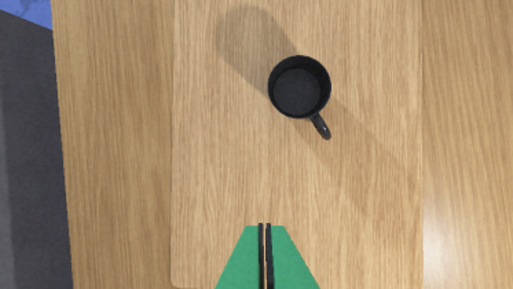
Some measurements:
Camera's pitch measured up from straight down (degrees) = 5
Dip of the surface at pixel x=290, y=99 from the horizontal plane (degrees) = 0
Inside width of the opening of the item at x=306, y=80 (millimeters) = 70
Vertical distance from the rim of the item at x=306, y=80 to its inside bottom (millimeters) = 75
